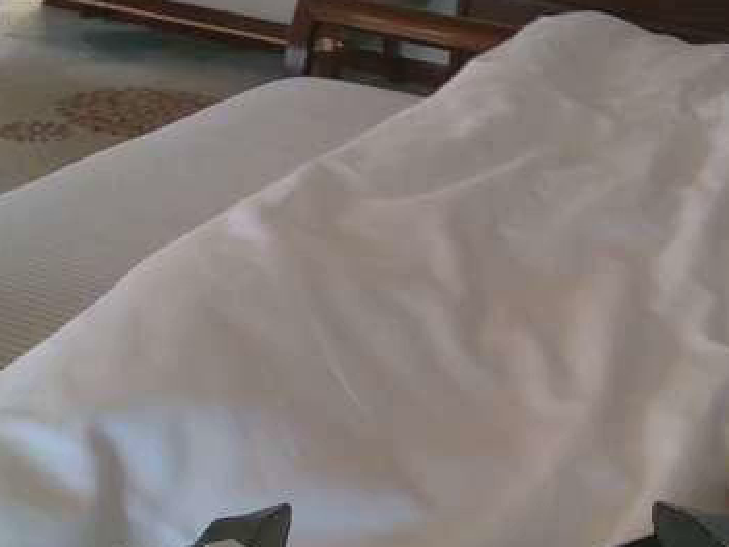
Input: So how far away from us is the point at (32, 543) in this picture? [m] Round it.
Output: Roughly 0.23 m
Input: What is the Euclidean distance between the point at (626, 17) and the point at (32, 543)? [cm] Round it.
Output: Roughly 289 cm
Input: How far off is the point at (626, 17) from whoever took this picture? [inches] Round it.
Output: Roughly 110 in
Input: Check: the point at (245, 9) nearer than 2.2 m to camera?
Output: No
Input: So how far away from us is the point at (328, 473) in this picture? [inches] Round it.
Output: Roughly 12 in
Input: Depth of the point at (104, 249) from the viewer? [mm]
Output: Roughly 846 mm
